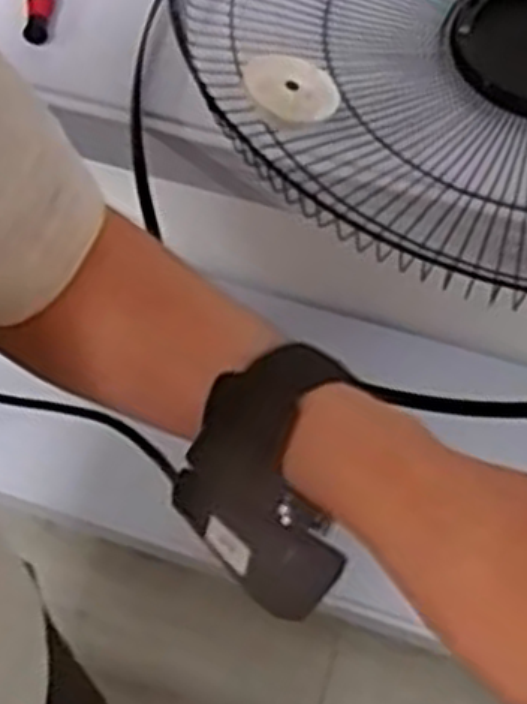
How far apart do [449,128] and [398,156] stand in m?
0.053

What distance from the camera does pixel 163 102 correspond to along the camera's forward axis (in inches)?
26.78

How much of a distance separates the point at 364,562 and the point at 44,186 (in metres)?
0.978

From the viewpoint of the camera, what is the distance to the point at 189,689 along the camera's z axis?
56.53 inches

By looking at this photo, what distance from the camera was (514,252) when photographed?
2.201 ft

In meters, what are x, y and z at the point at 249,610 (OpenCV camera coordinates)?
(-0.021, 0.347, 1.476)

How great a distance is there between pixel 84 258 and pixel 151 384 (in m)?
0.057

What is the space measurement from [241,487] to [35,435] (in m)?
1.022

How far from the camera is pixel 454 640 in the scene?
0.343 metres

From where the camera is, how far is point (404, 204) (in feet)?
2.228

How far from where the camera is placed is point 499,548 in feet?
1.113

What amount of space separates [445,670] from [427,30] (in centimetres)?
96.2

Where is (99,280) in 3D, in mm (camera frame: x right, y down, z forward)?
(-65, -28, 420)

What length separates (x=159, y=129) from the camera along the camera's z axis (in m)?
0.689

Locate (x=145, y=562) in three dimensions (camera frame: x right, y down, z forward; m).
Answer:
(-0.164, 0.289, 1.493)

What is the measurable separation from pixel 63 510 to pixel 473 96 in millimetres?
867

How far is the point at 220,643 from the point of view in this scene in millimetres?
1461

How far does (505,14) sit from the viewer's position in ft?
2.413
